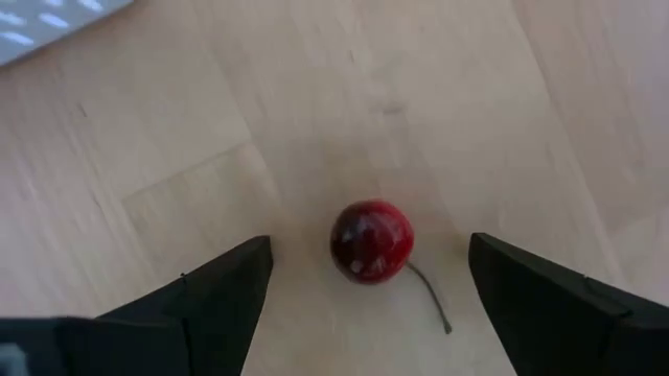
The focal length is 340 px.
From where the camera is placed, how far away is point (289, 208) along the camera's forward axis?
107 mm

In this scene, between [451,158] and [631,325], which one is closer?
[631,325]

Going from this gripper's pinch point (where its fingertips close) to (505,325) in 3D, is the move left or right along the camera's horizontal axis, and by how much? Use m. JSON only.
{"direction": "right", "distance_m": 0.033}

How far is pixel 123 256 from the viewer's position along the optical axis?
0.347 feet

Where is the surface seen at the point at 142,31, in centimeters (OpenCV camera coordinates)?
(-6.0, -4.9, 10.3)

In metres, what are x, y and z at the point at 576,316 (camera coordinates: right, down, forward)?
(0.046, 0.024, 0.064)

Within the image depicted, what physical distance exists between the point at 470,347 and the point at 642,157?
0.274ft

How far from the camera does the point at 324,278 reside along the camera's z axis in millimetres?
108

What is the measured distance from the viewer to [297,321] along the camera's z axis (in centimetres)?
10.8

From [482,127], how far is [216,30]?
0.292ft

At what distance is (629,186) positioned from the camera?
11.0 cm

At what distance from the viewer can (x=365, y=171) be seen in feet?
0.351

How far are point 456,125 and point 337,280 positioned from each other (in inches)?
2.46

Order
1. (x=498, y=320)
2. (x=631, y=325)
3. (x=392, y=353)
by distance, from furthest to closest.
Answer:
1. (x=392, y=353)
2. (x=498, y=320)
3. (x=631, y=325)

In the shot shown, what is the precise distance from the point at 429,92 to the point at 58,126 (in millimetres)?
116

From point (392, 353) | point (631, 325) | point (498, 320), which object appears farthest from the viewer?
point (392, 353)

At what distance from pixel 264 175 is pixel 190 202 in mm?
25

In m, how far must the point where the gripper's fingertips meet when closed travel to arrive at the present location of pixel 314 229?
0.019

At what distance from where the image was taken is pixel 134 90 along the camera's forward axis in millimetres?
104

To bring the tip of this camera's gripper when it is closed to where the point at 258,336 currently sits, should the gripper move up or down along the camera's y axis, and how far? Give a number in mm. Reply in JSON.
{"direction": "down", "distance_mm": 29}

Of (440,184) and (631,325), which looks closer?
(631,325)

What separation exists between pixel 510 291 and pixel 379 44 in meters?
0.080

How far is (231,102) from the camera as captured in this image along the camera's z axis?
105 millimetres

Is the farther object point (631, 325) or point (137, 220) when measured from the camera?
point (137, 220)

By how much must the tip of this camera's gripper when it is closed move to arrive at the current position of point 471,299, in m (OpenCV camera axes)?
(0.033, 0.017, 0.000)

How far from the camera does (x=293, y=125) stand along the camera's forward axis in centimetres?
10.6

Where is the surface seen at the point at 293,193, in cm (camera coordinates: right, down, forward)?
(-1.4, 0.1, 10.6)
